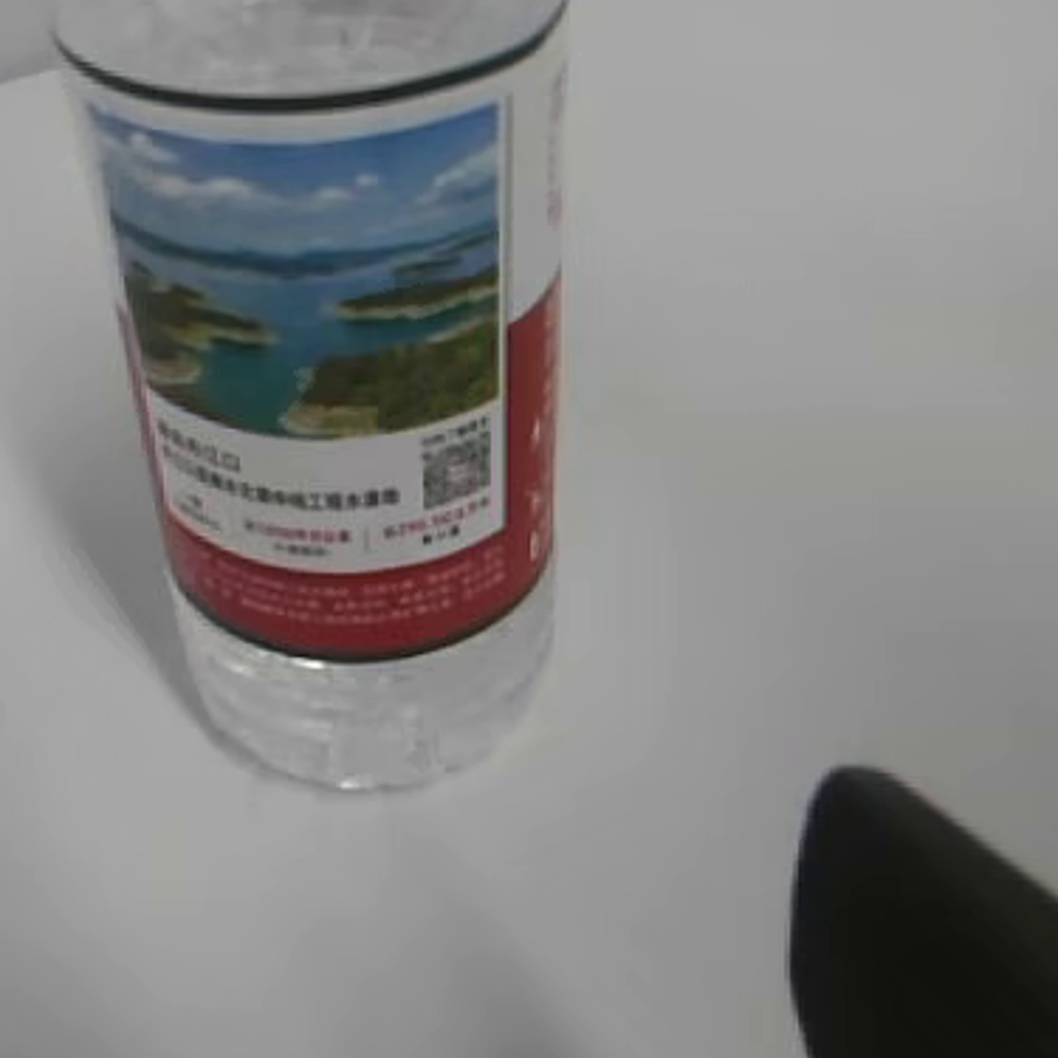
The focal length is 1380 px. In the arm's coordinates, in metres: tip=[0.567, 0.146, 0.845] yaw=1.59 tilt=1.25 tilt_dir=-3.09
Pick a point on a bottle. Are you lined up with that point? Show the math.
Bottle: at (334, 418)
Going straight down, the gripper lands: below the image
Offset right in the image ≈ -0.003 m
Offset up in the image ≈ 0.062 m
Image right, in the arm's axes = (cos(yaw), sin(yaw)) = (cos(1.59), sin(1.59)) = (-0.019, 1.000)
Image up, in the arm's axes = (-sin(yaw), cos(yaw)) = (-1.000, -0.019)
Move = offset right × image right + offset up × image up = -0.003 × (-0.019, 1.000) + 0.062 × (-1.000, -0.019) = (-0.062, -0.004) m
Target = tip + move = (0.567, 0.146) + (-0.062, -0.004) = (0.505, 0.142) m
Distance to move = √((-0.062)² + (-0.004)²) = 0.062 m
Lined up (within 0.02 m)? 0.062 ≥ 0.02, so no
